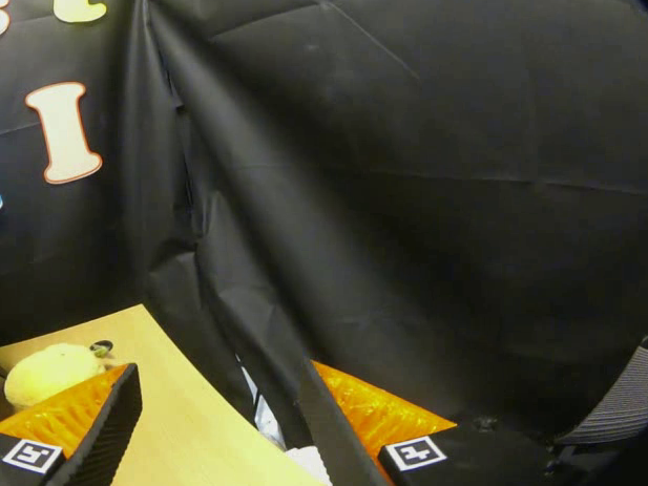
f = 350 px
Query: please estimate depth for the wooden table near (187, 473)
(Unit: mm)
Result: 321 mm
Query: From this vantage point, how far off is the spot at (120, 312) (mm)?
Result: 730 mm
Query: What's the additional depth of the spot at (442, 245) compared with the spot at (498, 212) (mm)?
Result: 76 mm
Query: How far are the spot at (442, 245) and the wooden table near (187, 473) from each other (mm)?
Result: 563 mm
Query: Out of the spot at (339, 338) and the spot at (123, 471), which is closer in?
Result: The spot at (123, 471)
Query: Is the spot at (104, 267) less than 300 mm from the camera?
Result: No
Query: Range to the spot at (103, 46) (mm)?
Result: 648 mm
